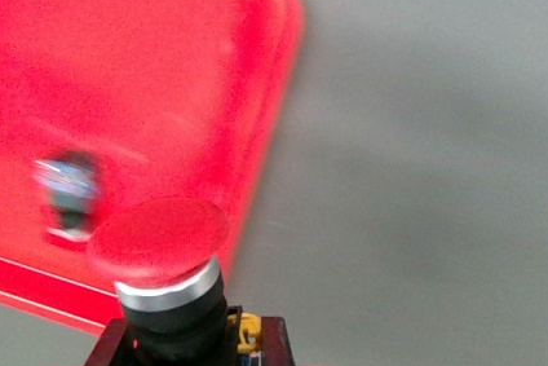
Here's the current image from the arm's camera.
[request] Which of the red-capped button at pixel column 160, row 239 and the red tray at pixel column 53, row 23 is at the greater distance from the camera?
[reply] the red tray
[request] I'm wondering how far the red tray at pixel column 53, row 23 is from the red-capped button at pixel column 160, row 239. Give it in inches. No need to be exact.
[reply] approx. 11 in
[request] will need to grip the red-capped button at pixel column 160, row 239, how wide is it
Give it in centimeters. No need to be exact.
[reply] approx. 4 cm
